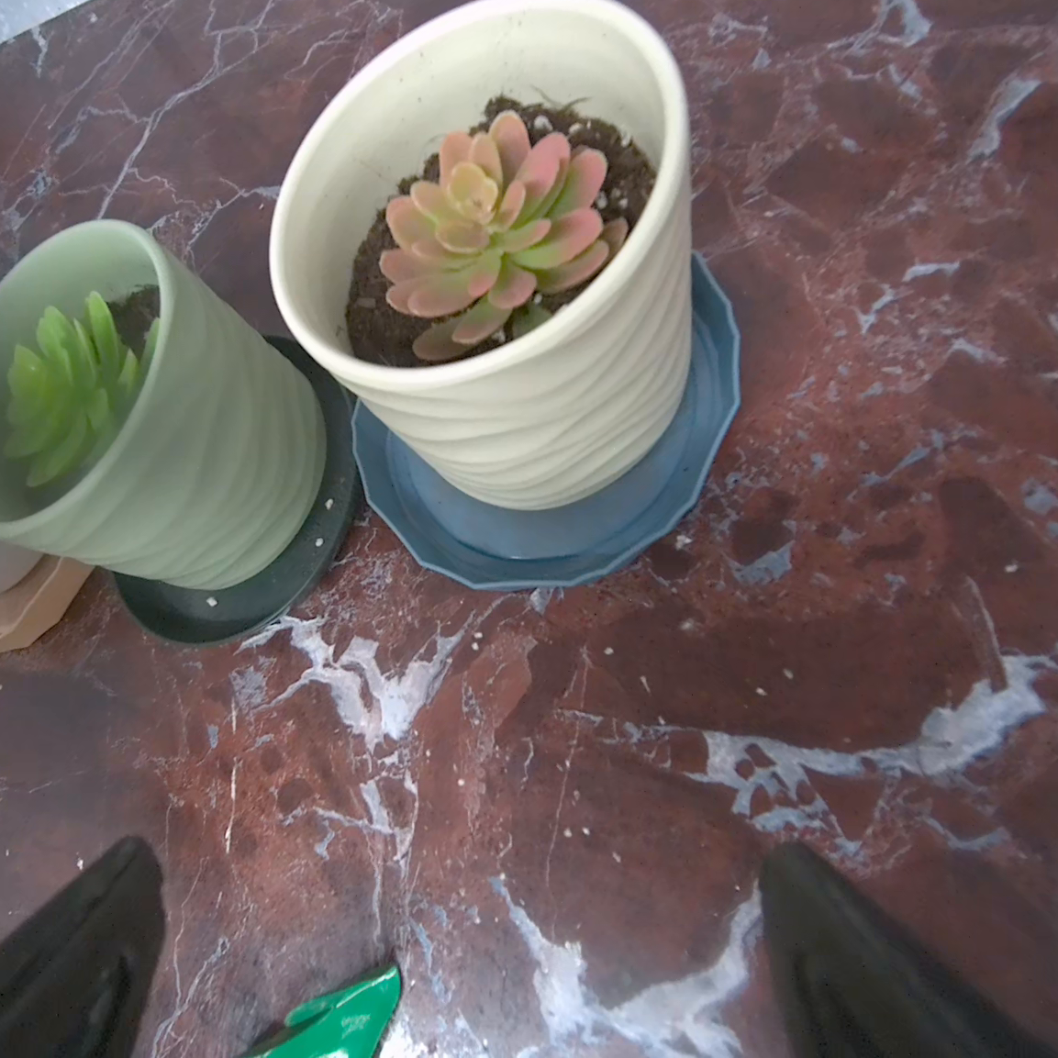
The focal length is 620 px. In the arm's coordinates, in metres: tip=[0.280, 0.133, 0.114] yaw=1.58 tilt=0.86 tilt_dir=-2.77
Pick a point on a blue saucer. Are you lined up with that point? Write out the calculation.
Blue saucer: pixel (493, 547)
Spot straight below the gripper: (595, 803)
Gap right in the image ≈ -0.030 m
Gap up in the image ≈ 0.077 m
Image right, in the arm's axes = (cos(yaw), sin(yaw)) = (cos(1.58), sin(1.58)) = (-0.009, 1.000)
Image up, in the arm's axes = (-sin(yaw), cos(yaw)) = (-1.000, -0.009)
Move = gap right × image right + gap up × image up = -0.030 × (-0.009, 1.000) + 0.077 × (-1.000, -0.009) = (-0.077, -0.031) m
New position = tip + move = (0.280, 0.133) + (-0.077, -0.031) = (0.203, 0.102) m
Distance to move = √((-0.077)² + (-0.031)²) = 0.083 m
Lined up (within 0.02 m)? 0.083 ≥ 0.02, so no
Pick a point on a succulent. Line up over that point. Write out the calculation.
Succulent: pixel (499, 234)
Spot straight below the gripper: (595, 803)
Gap right in the image ≈ 0.001 m
Gap up in the image ≈ 0.128 m
Image right, in the arm's axes = (cos(yaw), sin(yaw)) = (cos(1.58), sin(1.58)) = (-0.009, 1.000)
Image up, in the arm's axes = (-sin(yaw), cos(yaw)) = (-1.000, -0.009)
Move = gap right × image right + gap up × image up = 0.001 × (-0.009, 1.000) + 0.128 × (-1.000, -0.009) = (-0.128, 0.000) m
New position = tip + move = (0.280, 0.133) + (-0.128, 0.000) = (0.152, 0.133) m
Distance to move = √((-0.128)² + 0.000²) = 0.128 m
Lined up before the move (within 0.02 m)? 0.128 ≥ 0.02, so no
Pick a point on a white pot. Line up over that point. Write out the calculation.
White pot: pixel (529, 421)
Spot straight below the gripper: (595, 803)
Gap right in the image ≈ 0.004 m
Gap up in the image ≈ 0.084 m
Image right, in the arm's axes = (cos(yaw), sin(yaw)) = (cos(1.58), sin(1.58)) = (-0.009, 1.000)
Image up, in the arm's axes = (-sin(yaw), cos(yaw)) = (-1.000, -0.009)
Move = gap right × image right + gap up × image up = 0.004 × (-0.009, 1.000) + 0.084 × (-1.000, -0.009) = (-0.084, 0.003) m
New position = tip + move = (0.280, 0.133) + (-0.084, 0.003) = (0.196, 0.136) m
Distance to move = √((-0.084)² + 0.003²) = 0.084 m
Lined up before the move (within 0.02 m)? 0.084 ≥ 0.02, so no
